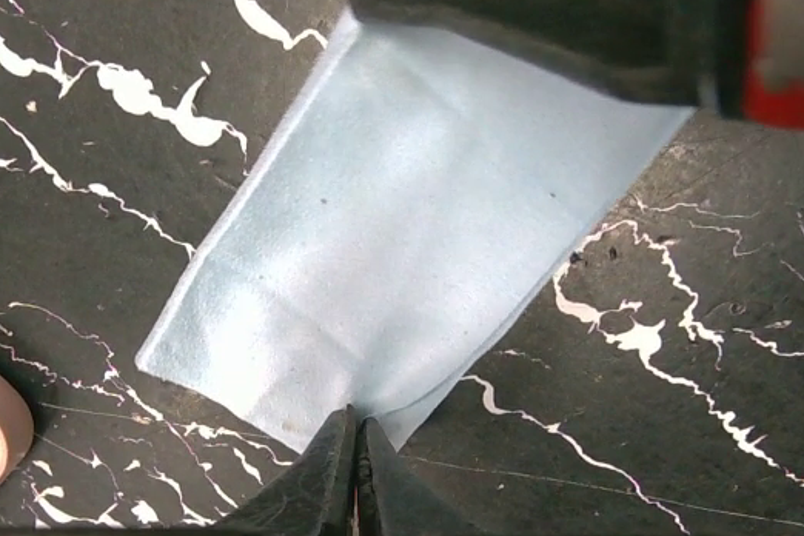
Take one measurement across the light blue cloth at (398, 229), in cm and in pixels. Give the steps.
True span ≈ 6.6 cm
Opposite edges: (267, 148), (525, 308)
Apparent span = √((525 − 267)² + (308 − 148)²) = 304 px
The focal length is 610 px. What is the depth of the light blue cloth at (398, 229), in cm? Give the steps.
Distance = focal length × true span ÷ apparent span = 610 × 6.6 ÷ 304 = 13.2 cm
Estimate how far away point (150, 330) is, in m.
0.148
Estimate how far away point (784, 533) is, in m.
0.151
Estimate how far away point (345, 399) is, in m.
0.147
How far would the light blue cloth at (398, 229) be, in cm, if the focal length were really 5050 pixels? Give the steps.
Distance = focal length × true span ÷ apparent span = 5050 × 6.6 ÷ 304 = 109.6 cm
